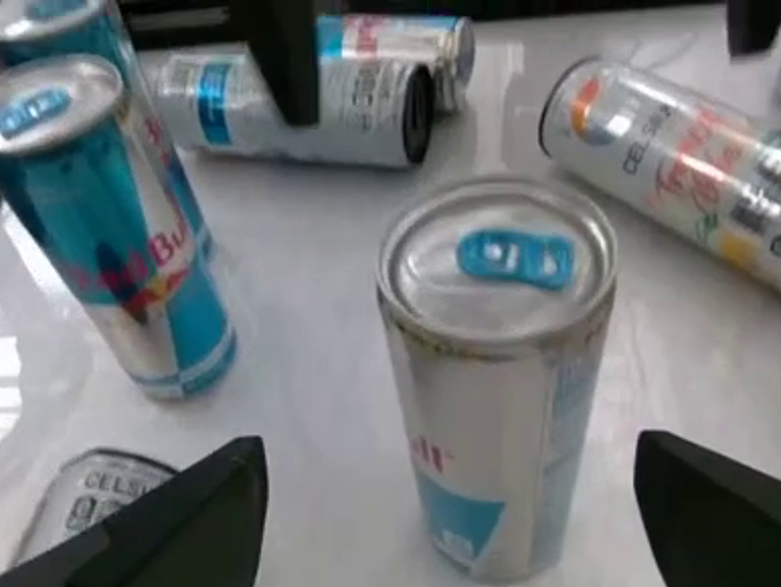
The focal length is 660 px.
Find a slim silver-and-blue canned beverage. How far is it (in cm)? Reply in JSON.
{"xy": [51, 128], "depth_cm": 19.8}
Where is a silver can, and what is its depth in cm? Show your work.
Position in the image: (496, 270)
Edge pixels: (391, 357), (591, 397)
Size in pixels = sqrt((591 - 391)**2 + (397 - 357)**2) = 204 px
Physical size ~ 4.8 cm
Distance from the camera = focal length * physical size / size in pixels = 660 * 4.8 / 204 = 15.5 cm
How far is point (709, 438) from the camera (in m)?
0.252
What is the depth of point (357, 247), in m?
0.345
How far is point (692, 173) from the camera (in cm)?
27.9
